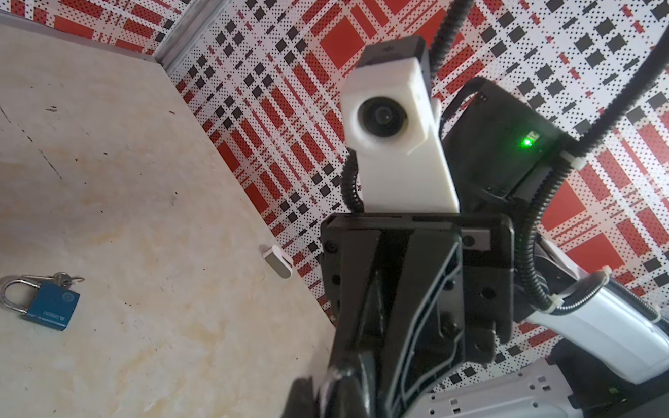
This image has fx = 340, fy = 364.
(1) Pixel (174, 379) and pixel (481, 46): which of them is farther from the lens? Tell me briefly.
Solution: Pixel (481, 46) is the more distant one.
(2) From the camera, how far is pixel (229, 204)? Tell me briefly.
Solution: It's about 65.9cm away.
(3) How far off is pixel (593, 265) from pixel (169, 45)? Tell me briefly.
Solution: Around 95.6cm, point to point.
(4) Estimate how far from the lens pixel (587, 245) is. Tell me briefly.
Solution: About 63.8cm from the camera.
